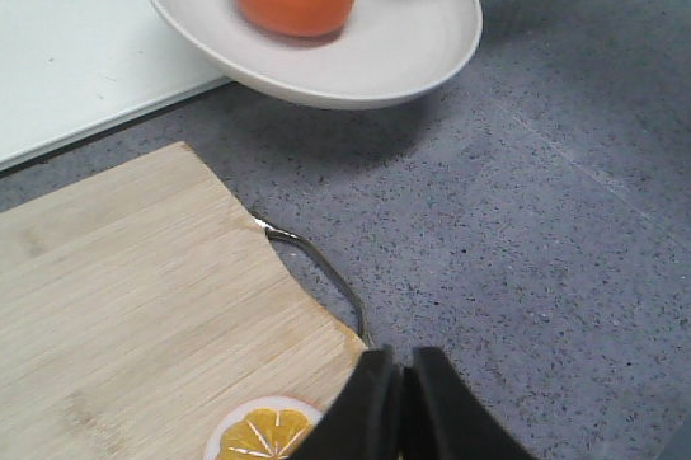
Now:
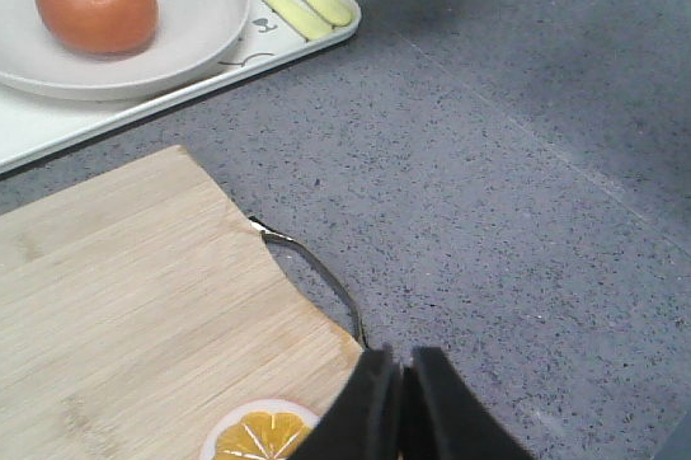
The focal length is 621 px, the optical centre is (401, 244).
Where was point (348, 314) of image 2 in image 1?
[352, 312]
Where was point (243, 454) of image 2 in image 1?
[247, 451]
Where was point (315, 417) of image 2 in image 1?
[319, 414]
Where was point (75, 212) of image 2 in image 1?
[79, 209]
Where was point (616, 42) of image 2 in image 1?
[620, 40]
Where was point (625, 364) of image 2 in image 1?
[629, 362]
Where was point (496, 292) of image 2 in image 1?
[500, 291]
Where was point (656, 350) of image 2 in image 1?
[660, 348]
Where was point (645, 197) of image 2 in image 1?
[649, 196]
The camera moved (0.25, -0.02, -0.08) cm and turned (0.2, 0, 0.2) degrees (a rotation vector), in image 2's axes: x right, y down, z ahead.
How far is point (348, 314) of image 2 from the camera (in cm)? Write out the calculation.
Match in image 1: (352, 312)
Lens distortion: small
With the camera's turn undone = (352, 312) rotated by (-0.2, 0, -0.2) degrees = (352, 314)
Parallax in x = 352 - 348 = 4 px, too small to triangulate
Estimated depth ≈ 33.6 cm
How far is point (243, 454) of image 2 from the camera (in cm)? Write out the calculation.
Match in image 1: (247, 451)
Lens distortion: small
With the camera's turn undone = (247, 451) rotated by (-0.2, 0, -0.2) degrees = (248, 454)
Parallax in x = 248 - 243 = 5 px, too small to triangulate
Estimated depth ≈ 26.6 cm
